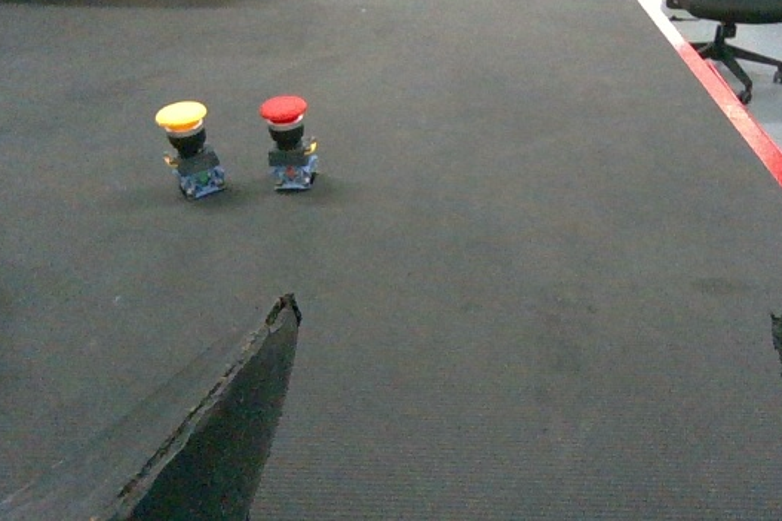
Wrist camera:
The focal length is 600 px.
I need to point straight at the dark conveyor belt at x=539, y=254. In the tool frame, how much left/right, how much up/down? 33mm right / 213mm down.
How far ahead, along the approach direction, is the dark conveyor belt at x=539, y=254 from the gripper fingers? Approx. 292mm.
